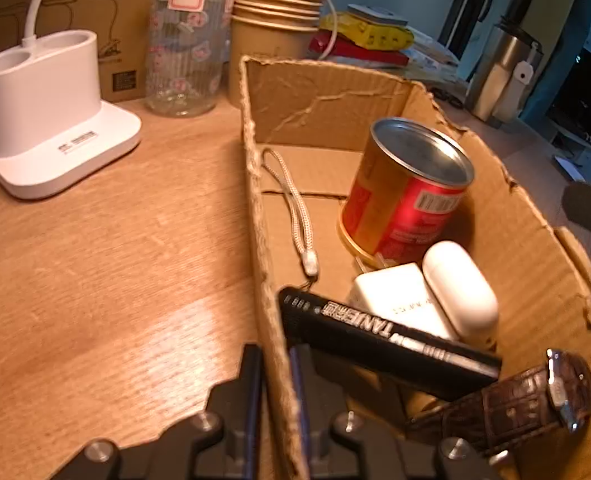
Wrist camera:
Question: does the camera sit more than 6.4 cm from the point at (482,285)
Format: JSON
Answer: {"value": true}

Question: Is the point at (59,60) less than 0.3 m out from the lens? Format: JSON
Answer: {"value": true}

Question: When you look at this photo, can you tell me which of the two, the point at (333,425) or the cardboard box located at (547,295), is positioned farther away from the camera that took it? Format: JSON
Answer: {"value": "cardboard box located at (547,295)"}

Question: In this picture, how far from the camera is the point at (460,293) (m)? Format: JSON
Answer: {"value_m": 0.126}

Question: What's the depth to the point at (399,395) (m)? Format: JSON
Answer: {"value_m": 0.128}

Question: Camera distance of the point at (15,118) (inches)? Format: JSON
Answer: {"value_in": 5.7}

